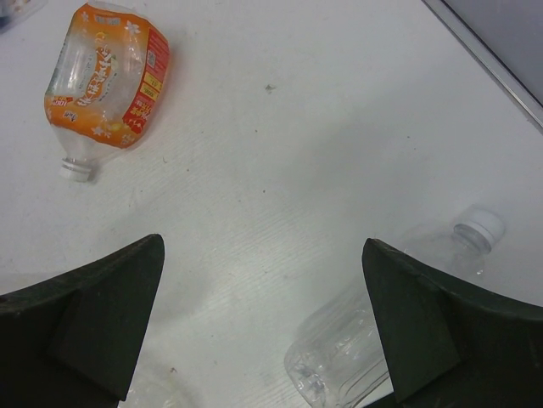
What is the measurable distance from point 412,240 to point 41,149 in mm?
457

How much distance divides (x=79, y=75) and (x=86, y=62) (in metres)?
0.017

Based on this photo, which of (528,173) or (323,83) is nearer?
(528,173)

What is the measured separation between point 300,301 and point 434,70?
0.261 m

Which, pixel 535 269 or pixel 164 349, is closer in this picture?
pixel 535 269

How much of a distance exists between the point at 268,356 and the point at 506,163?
28.1 cm

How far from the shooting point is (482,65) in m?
0.321

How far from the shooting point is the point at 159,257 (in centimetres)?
14.3

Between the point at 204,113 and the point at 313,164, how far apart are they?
14.1cm

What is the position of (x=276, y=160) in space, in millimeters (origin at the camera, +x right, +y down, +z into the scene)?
(7, -44, 349)

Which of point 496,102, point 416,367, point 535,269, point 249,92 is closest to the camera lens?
point 416,367

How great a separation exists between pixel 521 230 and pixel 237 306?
0.869ft

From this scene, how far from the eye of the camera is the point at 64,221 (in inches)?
15.72

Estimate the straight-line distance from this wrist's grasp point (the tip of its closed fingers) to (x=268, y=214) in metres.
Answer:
0.192

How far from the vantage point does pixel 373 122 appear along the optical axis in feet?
1.090

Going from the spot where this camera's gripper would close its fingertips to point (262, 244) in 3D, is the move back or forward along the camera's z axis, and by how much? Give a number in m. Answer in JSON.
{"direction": "forward", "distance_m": 0.187}

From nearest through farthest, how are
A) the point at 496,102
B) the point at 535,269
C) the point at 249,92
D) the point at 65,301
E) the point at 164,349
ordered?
the point at 65,301 → the point at 535,269 → the point at 496,102 → the point at 164,349 → the point at 249,92

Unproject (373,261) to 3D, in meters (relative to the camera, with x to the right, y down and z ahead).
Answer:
(0.042, 0.024, 0.135)

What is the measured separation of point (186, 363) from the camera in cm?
33.3

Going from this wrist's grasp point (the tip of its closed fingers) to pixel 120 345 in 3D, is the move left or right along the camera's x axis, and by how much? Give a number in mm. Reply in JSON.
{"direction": "left", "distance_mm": 44}

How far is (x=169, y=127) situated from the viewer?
1.273ft

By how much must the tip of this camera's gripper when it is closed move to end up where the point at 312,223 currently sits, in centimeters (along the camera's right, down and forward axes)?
(4.5, 0.2, 17.9)

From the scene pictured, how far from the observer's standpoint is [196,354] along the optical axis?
332 mm

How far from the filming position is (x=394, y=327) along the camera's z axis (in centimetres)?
11.4

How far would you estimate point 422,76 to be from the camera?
329 mm

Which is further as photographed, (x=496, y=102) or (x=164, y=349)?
(x=164, y=349)

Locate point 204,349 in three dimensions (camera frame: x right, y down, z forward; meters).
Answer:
(-0.065, 0.146, 0.331)
